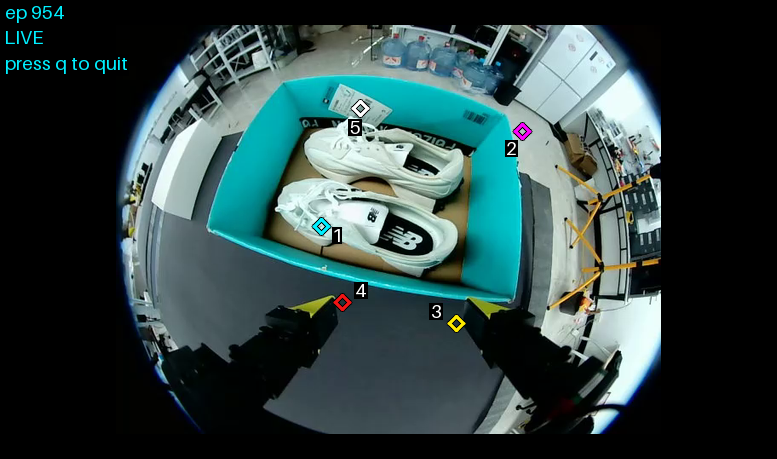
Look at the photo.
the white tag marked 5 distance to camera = 26.3 centimeters.
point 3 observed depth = 29.8 centimeters.
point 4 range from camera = 28.6 centimeters.
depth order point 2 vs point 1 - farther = Point 2.
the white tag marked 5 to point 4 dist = 35.2 centimeters.
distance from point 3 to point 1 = 28.5 centimeters.
